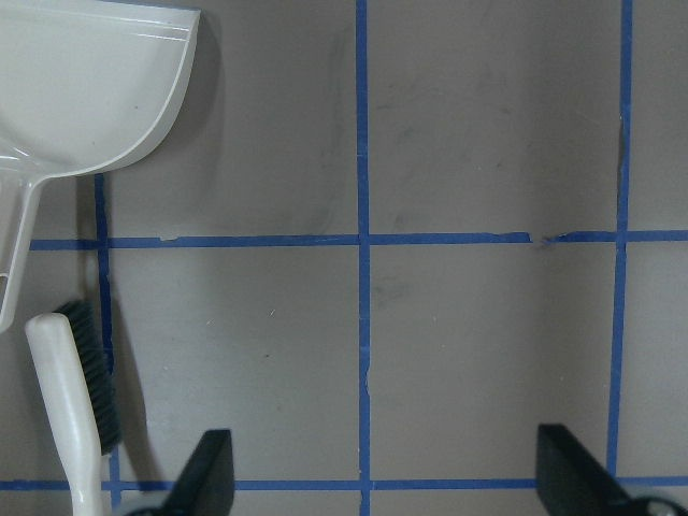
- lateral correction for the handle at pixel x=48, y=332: left
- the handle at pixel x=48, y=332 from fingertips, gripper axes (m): left by 0.261, down by 0.029, forward by 0.249
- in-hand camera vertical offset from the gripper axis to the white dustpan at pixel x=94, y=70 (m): up by 0.197
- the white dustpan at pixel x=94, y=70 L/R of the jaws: left
